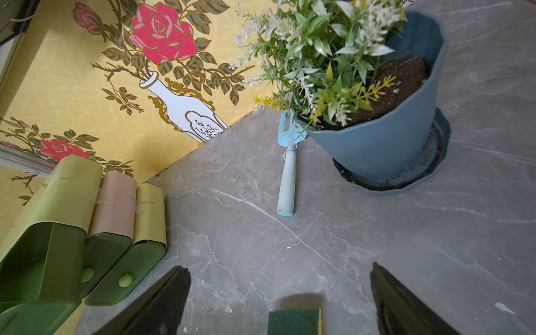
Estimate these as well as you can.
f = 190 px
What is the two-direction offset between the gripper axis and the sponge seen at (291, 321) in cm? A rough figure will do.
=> right by 2 centimetres / down by 15 centimetres
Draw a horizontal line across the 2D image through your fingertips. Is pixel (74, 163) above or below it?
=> above
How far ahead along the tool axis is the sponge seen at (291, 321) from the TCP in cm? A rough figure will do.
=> approx. 6 centimetres
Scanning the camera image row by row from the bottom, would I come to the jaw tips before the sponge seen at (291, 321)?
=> no
